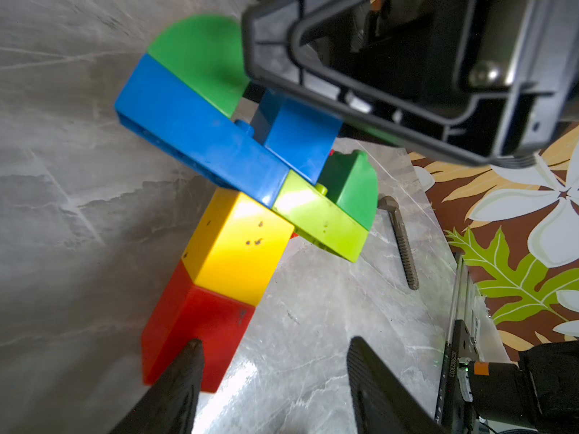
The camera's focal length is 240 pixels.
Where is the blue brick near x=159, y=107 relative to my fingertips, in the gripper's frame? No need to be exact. 0.04m left; 0.08m up; 0.02m forward.
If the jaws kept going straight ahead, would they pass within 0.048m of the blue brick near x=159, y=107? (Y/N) N.
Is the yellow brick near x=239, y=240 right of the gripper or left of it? Left.
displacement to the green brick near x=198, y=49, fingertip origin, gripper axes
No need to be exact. 0.03m left; 0.10m up; 0.03m forward.
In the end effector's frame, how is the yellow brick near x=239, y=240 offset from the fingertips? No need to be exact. 0.01m left; 0.04m up; 0.02m forward.
